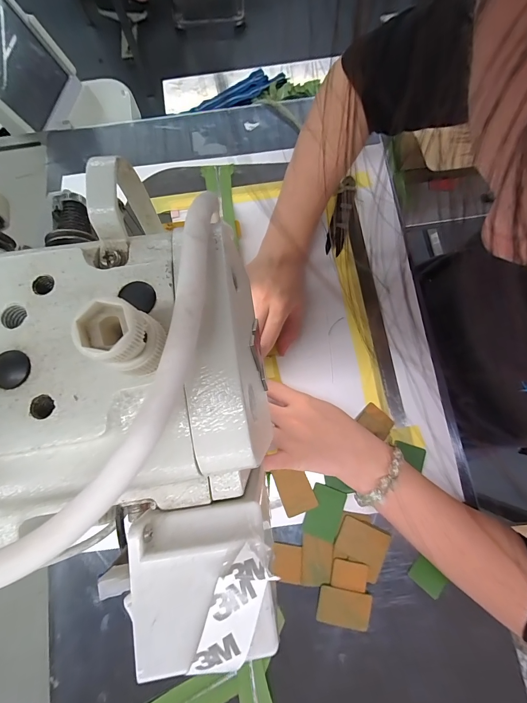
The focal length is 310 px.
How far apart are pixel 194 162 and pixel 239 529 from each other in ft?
1.49

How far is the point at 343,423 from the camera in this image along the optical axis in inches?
11.75

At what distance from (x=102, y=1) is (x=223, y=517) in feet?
8.49

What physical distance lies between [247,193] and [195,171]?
78mm

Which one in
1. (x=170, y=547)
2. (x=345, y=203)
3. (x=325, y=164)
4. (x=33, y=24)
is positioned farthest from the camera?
(x=33, y=24)

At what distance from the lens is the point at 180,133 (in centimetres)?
43.1

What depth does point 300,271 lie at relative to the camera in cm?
34.8

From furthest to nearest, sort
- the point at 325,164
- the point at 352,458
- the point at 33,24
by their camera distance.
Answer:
the point at 33,24 > the point at 325,164 > the point at 352,458

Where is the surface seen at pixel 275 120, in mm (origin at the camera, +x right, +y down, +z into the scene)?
(17, -321, 432)

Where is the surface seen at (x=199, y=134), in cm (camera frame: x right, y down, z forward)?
(-8.9, -30.3, 43.1)

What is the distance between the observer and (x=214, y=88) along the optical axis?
0.81 meters

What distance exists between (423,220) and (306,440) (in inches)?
25.70

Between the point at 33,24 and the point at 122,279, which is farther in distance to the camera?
the point at 33,24

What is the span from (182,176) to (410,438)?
43.5 cm

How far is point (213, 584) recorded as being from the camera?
9.5 cm

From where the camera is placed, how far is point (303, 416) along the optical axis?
0.30 metres

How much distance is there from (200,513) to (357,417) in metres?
0.27

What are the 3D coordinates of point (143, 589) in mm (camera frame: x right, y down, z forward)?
(-38, 75, 96)

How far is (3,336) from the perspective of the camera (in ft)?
0.33

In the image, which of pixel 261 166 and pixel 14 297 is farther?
pixel 261 166

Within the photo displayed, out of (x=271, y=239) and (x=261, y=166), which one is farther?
(x=261, y=166)

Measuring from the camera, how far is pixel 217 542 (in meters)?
0.10

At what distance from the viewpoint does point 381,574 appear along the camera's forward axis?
31.7 cm
